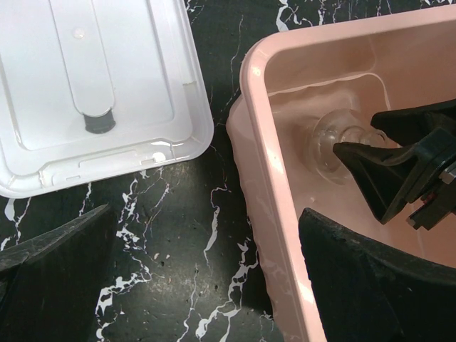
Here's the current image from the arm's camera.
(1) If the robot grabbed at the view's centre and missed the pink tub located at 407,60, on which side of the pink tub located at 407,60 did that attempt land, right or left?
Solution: Left.
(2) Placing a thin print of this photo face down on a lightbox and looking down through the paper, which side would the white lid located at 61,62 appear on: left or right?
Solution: Right.
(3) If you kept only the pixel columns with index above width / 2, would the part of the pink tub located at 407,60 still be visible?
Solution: Yes.
